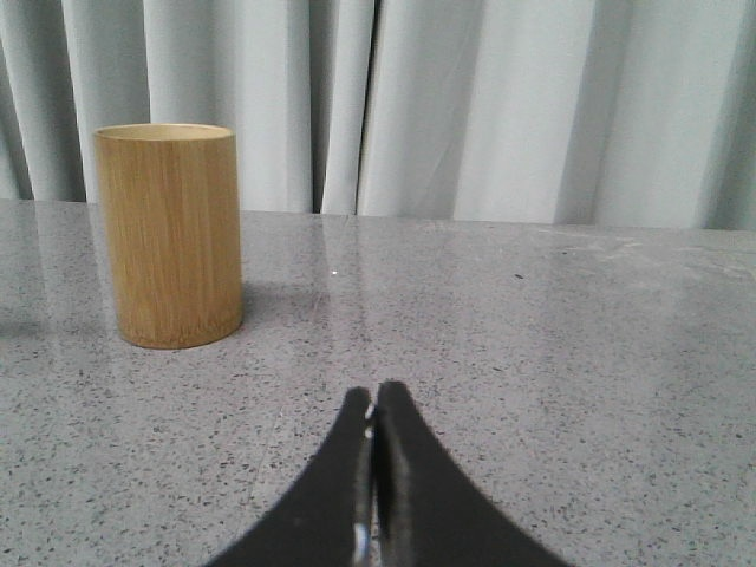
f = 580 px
How long is the bamboo holder at its longest point?
1: 2.8 inches 2: 4.1 inches 3: 5.8 inches 4: 8.4 inches
Answer:
3
Wider than 1.4 inches? I mean the bamboo holder.
1: Yes 2: No
Answer:
1
What distance is the bamboo holder from the camera at?
1: 23.4 inches 2: 13.2 inches
Answer:
2
